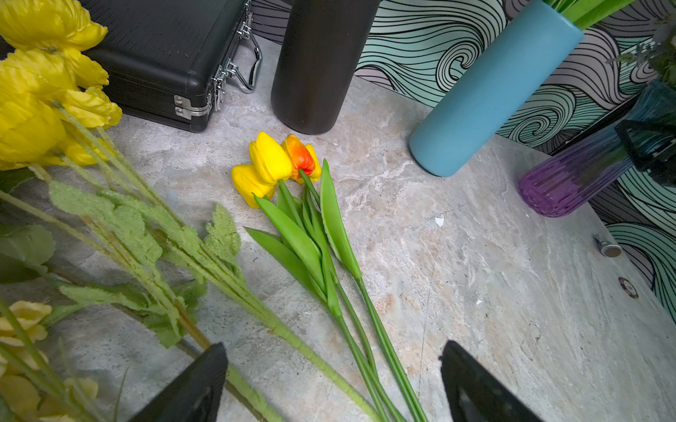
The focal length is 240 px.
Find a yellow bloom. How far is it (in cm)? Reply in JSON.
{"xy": [60, 25], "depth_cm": 16.9}
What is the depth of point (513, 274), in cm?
36.5
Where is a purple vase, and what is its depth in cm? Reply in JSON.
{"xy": [562, 183], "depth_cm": 45.6}
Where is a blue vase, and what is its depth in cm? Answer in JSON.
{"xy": [538, 38], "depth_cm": 26.4}
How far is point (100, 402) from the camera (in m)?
0.151
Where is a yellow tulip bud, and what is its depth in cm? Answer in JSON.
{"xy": [247, 182], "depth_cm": 23.4}
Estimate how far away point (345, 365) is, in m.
0.213
